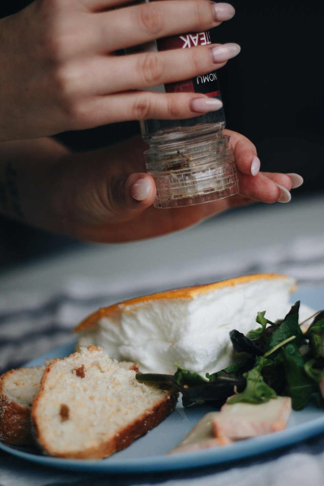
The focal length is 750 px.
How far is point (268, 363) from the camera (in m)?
0.397
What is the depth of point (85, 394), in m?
0.402
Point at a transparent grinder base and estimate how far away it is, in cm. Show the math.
Position in the image: (192, 171)
Edges: (152, 176), (234, 165)
Size in the image = √((234 − 152)² + (176 − 165)²) = 83 px
Physical size ≈ 4.7 cm
Depth = focal length × physical size / size in the image = 750 × 4.7 / 83 = 42.5 cm
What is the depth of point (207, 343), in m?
0.420
